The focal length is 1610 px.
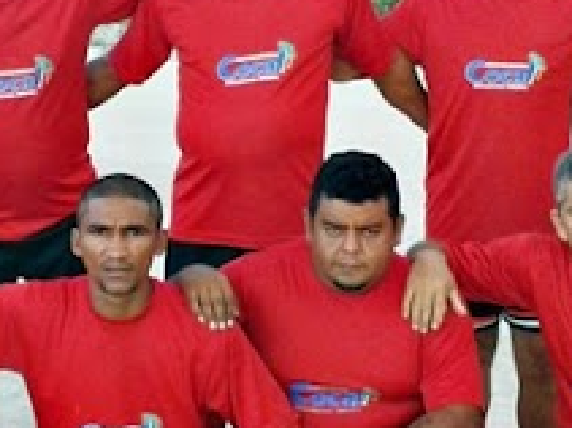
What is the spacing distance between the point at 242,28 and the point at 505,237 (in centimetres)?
103

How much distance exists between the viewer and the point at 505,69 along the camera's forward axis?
5132 mm

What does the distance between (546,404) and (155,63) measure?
1.69m

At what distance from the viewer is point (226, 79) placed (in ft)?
16.5

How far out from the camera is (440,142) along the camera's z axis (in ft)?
17.2

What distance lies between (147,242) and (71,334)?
35 cm

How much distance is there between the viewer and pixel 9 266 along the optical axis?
17.0ft

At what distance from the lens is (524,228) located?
5143mm

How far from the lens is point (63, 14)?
5140mm

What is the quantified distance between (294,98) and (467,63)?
575 mm

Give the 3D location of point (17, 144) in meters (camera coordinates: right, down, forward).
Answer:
(-0.86, -0.22, 5.10)

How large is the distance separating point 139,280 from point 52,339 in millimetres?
301

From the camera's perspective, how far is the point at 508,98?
5118mm

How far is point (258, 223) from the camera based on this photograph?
16.5 ft

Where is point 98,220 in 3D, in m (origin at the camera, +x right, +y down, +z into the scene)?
(-0.49, 0.02, 4.18)

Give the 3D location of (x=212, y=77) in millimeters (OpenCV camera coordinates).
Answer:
(-229, -426, 5030)

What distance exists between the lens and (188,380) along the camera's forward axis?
169 inches

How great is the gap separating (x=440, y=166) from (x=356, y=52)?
456 mm
